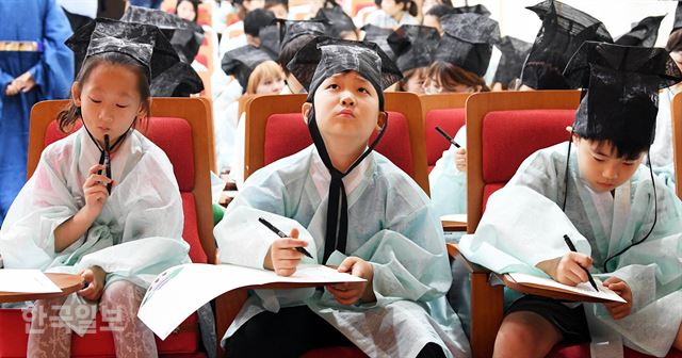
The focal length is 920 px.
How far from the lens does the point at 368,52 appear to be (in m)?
2.37

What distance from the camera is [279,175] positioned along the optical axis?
2346 millimetres

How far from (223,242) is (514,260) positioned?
68 centimetres

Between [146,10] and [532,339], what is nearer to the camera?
[532,339]

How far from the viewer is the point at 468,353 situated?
221cm

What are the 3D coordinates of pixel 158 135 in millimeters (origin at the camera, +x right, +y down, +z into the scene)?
(-508, -120, 2553)

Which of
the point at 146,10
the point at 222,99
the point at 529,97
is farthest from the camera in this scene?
the point at 222,99

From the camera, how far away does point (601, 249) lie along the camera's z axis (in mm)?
2357

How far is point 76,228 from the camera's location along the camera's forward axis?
2.25 meters

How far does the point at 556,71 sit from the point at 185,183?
1319 millimetres

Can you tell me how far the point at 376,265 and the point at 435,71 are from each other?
3.02m

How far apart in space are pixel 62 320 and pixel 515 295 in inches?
43.4

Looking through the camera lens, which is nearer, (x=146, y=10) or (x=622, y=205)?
(x=622, y=205)

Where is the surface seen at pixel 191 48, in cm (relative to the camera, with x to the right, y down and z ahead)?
(-80, -70, 491)

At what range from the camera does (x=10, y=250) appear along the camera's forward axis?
222 centimetres

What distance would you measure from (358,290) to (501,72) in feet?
13.0

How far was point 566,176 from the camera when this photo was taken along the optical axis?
2.36 metres

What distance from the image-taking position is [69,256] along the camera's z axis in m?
2.25

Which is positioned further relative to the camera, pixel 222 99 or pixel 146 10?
pixel 222 99

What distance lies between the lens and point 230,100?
6.13 meters

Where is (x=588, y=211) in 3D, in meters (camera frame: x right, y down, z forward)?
(0.64, 0.08, 2.35)

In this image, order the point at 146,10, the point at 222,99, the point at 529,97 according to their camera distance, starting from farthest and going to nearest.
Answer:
the point at 222,99 > the point at 146,10 > the point at 529,97

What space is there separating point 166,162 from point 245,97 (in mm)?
1728
